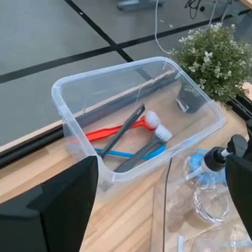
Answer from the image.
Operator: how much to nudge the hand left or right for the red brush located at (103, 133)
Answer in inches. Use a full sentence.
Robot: The off-center distance of the red brush located at (103, 133) from the gripper centerline is 3.7 inches left.
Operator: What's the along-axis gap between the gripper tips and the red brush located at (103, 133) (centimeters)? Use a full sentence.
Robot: Only counting the approach direction, the red brush located at (103, 133) is forward of the fingertip plane by 34.2 centimeters.
